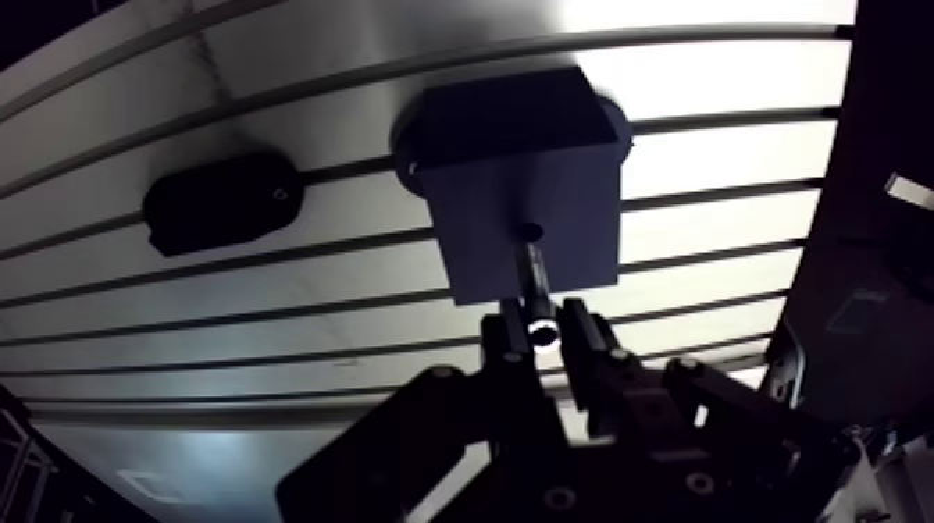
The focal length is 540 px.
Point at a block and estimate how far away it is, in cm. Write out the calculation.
Position in the image: (521, 167)
Edge pixels: (423, 198), (620, 171)
Apparent size = sqrt((620 - 423)**2 + (198 - 171)**2) = 199 px
Actual size ~ 7.5 cm
Depth = focal length * actual size / apparent size = 540 * 7.5 / 199 = 20.4 cm
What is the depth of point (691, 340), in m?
0.371
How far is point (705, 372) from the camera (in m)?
0.126
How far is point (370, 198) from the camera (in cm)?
28.6
